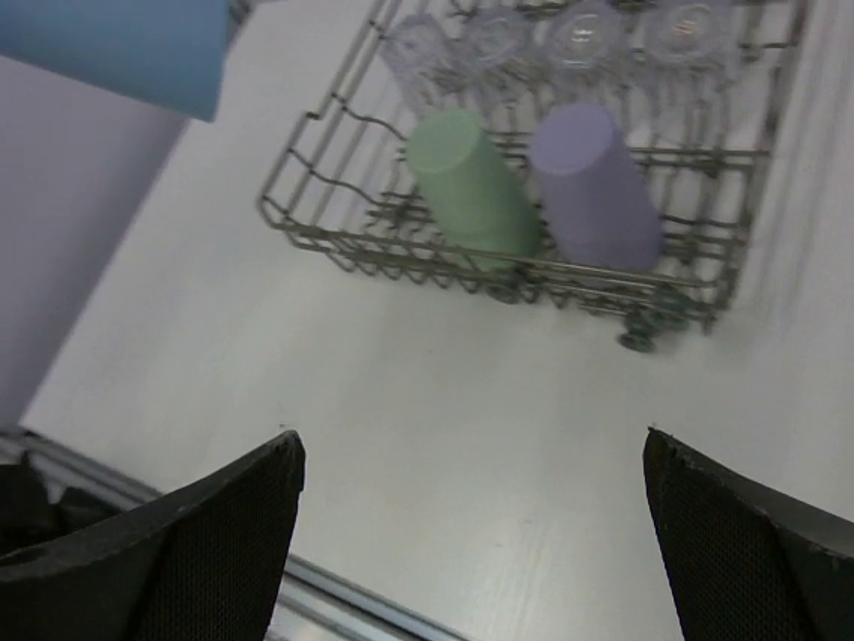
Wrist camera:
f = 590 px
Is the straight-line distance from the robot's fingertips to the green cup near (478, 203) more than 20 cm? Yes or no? yes
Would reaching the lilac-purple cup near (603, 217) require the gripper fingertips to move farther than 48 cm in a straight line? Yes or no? no
